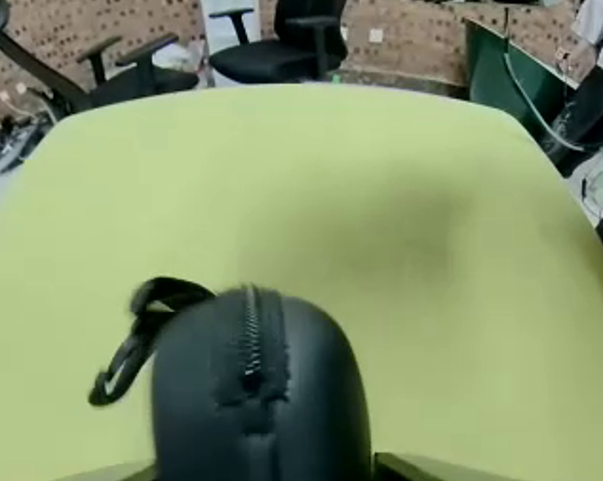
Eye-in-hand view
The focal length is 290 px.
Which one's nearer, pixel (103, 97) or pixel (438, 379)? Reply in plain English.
Pixel (438, 379), it seems.
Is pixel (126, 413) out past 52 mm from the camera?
Yes
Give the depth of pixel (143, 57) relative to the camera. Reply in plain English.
Roughly 979 mm from the viewpoint.
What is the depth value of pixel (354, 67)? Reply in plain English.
About 1749 mm.
